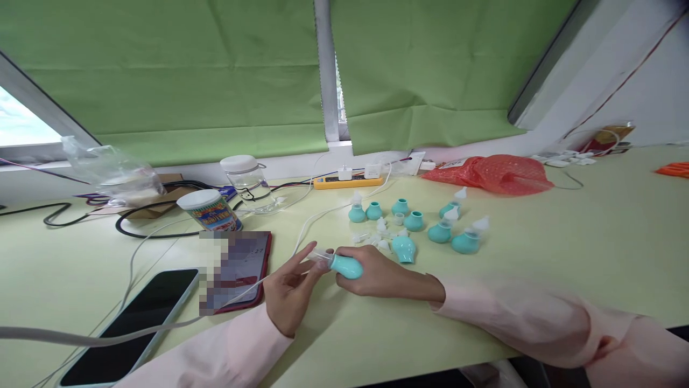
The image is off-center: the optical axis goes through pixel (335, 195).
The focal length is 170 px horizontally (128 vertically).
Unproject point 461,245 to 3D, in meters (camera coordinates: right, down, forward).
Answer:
(0.217, 0.114, 0.294)

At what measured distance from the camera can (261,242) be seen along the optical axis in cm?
33.8

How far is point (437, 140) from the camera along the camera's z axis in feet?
1.907

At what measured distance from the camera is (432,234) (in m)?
0.325

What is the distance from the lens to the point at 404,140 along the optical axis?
0.551m

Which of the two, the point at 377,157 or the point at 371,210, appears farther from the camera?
the point at 377,157

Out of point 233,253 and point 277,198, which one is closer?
point 233,253

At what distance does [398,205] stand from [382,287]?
9.57 inches

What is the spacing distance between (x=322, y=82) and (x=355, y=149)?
26.6 cm

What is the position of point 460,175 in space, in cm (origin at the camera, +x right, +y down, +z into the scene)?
(36.8, -7.8, 50.4)

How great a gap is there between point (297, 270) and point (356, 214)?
205 mm

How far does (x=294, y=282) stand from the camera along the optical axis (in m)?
0.215

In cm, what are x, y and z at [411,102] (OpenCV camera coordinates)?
(21.8, -34.6, 48.5)

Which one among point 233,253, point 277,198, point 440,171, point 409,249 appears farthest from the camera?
point 440,171

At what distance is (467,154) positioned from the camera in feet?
2.120

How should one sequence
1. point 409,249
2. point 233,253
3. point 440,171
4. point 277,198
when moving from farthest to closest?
point 440,171 → point 277,198 → point 233,253 → point 409,249

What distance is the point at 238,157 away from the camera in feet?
1.156

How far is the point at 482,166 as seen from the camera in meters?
0.442

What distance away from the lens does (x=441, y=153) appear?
2.148 ft

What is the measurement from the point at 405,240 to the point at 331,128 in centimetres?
51.7

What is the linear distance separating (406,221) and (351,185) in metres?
0.234

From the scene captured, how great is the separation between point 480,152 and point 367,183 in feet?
1.596
